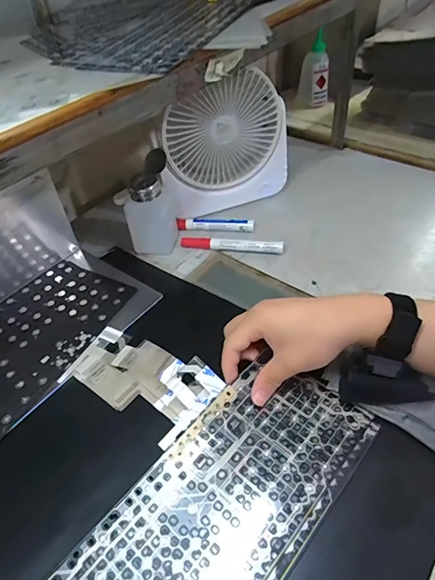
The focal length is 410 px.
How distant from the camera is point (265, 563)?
0.971ft

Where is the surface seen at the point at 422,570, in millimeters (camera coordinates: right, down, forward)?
(145, 198, 286)

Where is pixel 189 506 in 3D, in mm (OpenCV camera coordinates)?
(-23, 176, 328)

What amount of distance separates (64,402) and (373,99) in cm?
77.0

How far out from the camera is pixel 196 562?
30.1 cm

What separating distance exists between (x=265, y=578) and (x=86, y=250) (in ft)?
1.52

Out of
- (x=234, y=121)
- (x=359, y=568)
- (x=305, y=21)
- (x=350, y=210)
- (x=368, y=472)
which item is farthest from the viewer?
(x=350, y=210)

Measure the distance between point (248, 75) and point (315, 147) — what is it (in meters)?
0.27

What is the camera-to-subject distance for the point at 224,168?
577mm

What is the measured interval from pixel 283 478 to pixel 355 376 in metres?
0.11

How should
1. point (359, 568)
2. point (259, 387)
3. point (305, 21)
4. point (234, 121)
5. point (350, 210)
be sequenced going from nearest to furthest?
point (359, 568) → point (259, 387) → point (305, 21) → point (234, 121) → point (350, 210)

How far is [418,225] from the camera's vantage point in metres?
0.57

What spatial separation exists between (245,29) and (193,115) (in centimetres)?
14.1

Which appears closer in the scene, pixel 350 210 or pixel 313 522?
pixel 313 522

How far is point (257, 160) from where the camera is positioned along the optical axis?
0.58 metres

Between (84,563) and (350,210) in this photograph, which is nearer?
(84,563)

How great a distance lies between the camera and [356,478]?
0.33m

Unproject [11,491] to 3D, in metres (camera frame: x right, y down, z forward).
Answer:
(-0.182, 0.178, 0.358)

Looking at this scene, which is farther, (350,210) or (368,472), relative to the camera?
(350,210)

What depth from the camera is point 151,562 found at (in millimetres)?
303

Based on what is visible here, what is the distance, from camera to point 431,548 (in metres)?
0.29

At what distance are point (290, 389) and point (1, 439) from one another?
0.28 m

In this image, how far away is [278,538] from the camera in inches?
12.07
